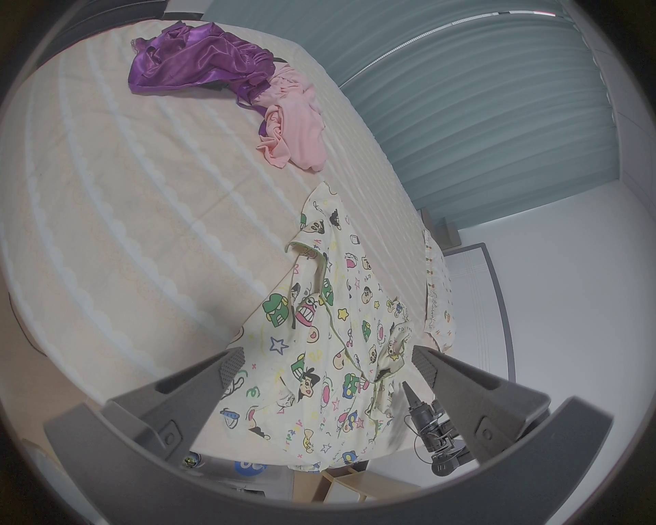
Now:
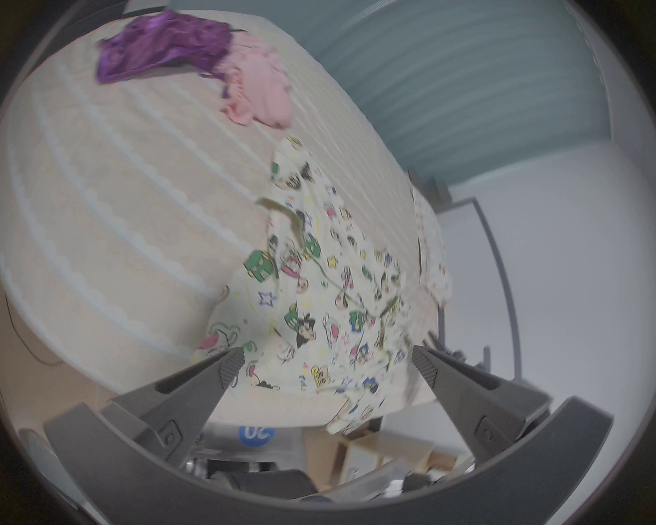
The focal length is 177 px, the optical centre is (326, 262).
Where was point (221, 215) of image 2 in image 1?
[252, 266]
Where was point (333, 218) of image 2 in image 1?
[352, 269]
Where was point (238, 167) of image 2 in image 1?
[271, 214]
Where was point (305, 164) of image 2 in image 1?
[335, 211]
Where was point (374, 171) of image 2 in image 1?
[392, 215]
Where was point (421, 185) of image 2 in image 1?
[432, 226]
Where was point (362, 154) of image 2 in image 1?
[382, 199]
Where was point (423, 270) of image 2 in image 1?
[429, 317]
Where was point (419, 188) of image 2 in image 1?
[430, 229]
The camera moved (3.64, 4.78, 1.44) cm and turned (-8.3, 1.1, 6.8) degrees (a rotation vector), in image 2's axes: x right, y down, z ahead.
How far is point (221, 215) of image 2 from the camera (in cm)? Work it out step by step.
Match in image 1: (252, 266)
Lens distortion: too large to triangulate
Depth ≈ 21.5 cm
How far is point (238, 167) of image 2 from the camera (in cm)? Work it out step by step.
Match in image 1: (271, 214)
Lens distortion: too large to triangulate
Depth ≈ 24.5 cm
